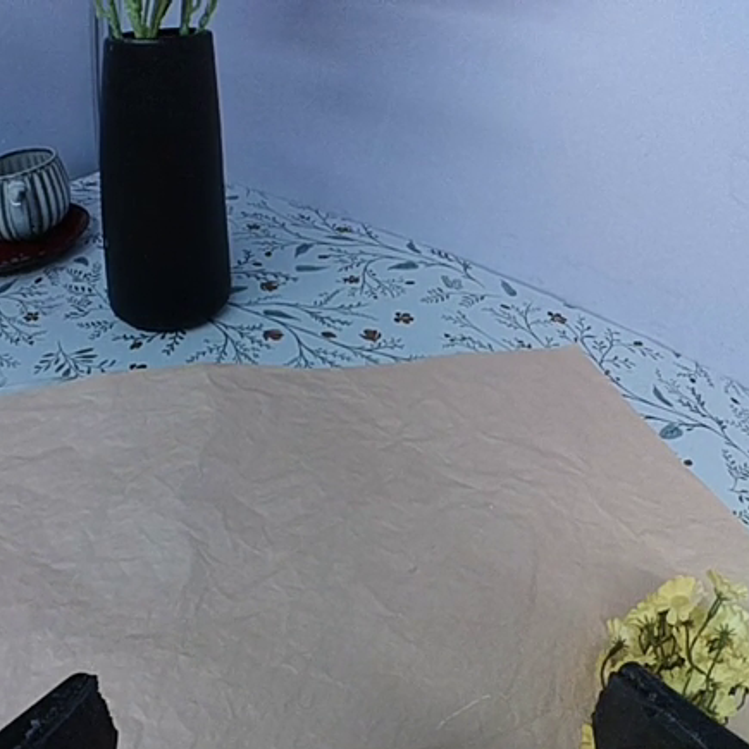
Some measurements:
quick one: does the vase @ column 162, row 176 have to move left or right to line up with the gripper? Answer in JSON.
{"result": "right"}
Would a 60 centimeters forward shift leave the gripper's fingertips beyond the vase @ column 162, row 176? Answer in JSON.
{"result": true}
